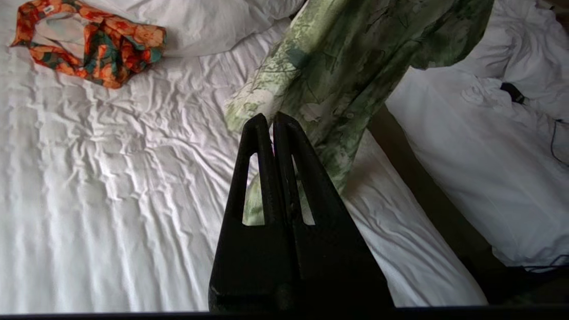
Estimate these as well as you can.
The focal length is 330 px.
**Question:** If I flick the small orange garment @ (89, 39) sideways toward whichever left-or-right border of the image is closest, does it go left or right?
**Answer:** left

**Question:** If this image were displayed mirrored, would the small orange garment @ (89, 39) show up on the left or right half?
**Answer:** right

